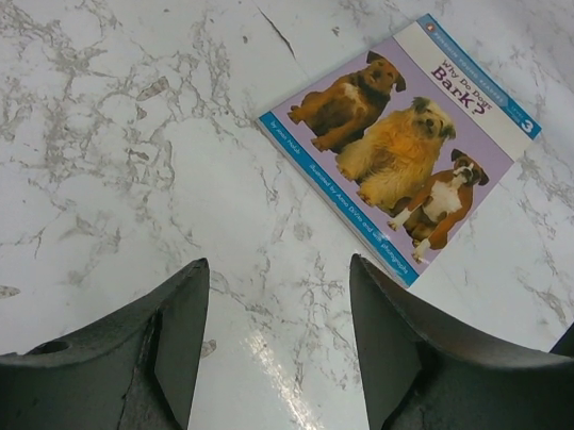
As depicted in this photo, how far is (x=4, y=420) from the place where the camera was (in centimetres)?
4.5

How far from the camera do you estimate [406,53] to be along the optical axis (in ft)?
1.200

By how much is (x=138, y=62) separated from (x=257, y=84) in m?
0.082

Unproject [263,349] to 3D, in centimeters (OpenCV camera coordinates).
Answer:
(-1.3, 7.6, 23.6)

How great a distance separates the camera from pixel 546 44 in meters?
0.460

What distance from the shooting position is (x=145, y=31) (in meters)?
0.288

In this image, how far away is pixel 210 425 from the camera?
212mm

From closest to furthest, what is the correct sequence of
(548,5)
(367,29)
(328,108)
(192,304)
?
1. (192,304)
2. (328,108)
3. (367,29)
4. (548,5)

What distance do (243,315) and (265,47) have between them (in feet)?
0.666

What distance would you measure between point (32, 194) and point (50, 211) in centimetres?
1.4

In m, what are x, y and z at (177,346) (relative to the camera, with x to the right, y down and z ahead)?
(-0.027, 0.033, 0.103)

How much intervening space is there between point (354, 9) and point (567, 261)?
11.13 inches

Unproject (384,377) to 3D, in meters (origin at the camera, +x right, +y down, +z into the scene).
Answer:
(0.023, 0.038, 0.098)

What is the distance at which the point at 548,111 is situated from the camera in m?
0.415

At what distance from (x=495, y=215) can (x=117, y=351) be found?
13.03 inches

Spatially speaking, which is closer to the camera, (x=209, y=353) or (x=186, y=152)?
(x=209, y=353)

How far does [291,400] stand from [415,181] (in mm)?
177

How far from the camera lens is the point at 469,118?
358 millimetres

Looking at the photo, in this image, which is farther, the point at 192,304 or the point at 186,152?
the point at 186,152

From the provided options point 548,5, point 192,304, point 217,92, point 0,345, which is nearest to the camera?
point 192,304

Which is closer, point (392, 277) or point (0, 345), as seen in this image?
point (0, 345)

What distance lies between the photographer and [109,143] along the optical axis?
249mm

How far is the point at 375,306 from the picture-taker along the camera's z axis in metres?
0.107
